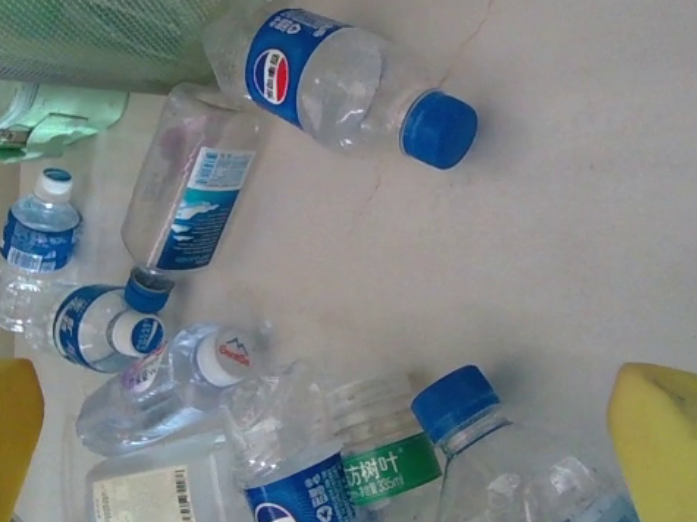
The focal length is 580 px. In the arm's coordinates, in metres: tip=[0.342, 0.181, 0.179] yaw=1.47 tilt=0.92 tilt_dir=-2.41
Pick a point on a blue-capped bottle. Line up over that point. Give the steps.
Blue-capped bottle: pixel (341, 81)
Spot straight below the gripper: (637, 307)
Offset right in the picture ≈ -0.098 m
Offset up in the picture ≈ 0.093 m
Picture right, in the arm's axes = (cos(yaw), sin(yaw)) = (cos(1.47), sin(1.47)) = (0.101, 0.995)
Picture up, in the arm's axes = (-sin(yaw), cos(yaw)) = (-0.995, 0.101)
Move = offset right × picture right + offset up × picture up = -0.098 × (0.101, 0.995) + 0.093 × (-0.995, 0.101) = (-0.102, -0.088) m
Goal = tip + move = (0.342, 0.181) + (-0.102, -0.088) = (0.240, 0.093) m
Distance to move = √((-0.102)² + (-0.088)²) = 0.135 m
Lined up to begin with (within 0.02 m)? 0.135 ≥ 0.02, so no
